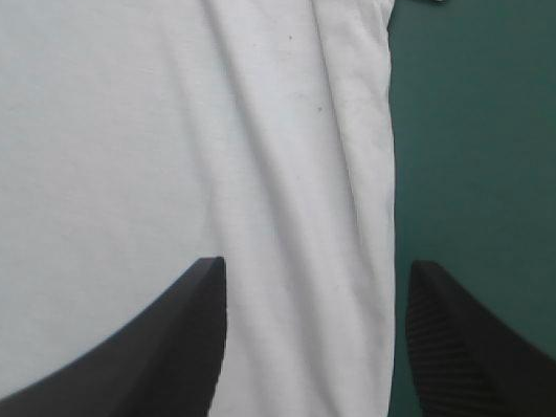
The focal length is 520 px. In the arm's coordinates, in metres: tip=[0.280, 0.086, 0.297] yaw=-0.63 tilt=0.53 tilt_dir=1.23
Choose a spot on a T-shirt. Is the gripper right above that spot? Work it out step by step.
T-shirt: pixel (135, 90)
Going straight down, the gripper lands at: (361, 259)
Error right in the picture ≈ -0.155 m
Error up in the picture ≈ 0.110 m
Picture right, in the arm's axes = (cos(yaw), sin(yaw)) = (cos(-0.63), sin(-0.63)) = (0.808, -0.589)
Picture up, in the arm's axes = (-sin(yaw), cos(yaw)) = (0.589, 0.808)
Move = error right × picture right + error up × picture up = -0.155 × (0.808, -0.589) + 0.110 × (0.589, 0.808) = (-0.060, 0.180) m
New position = tip + move = (0.280, 0.086) + (-0.060, 0.180) = (0.220, 0.266) m
Distance to move = √((-0.060)² + 0.180²) = 0.190 m
Lined up (within 0.02 m)? 0.190 ≥ 0.02, so no
